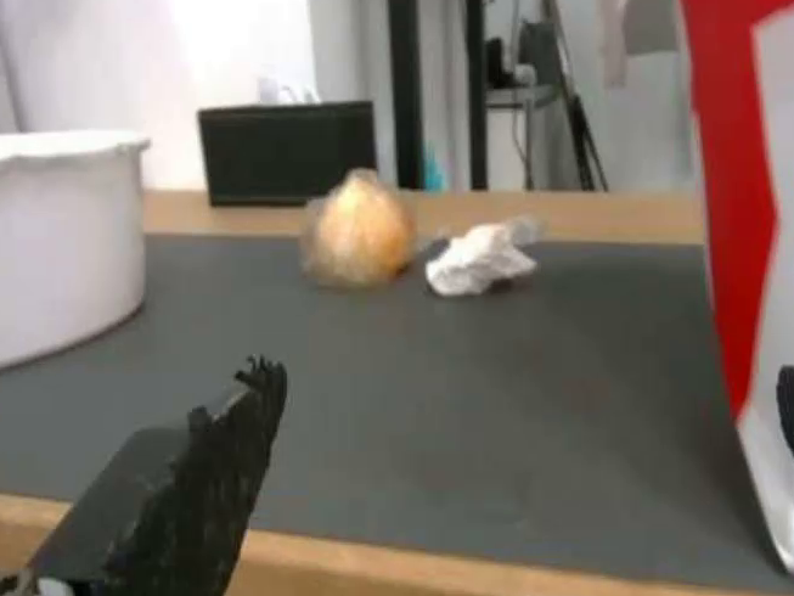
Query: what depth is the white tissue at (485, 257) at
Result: Close to 43.3 cm.
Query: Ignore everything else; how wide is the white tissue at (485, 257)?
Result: Just about 4.2 cm.
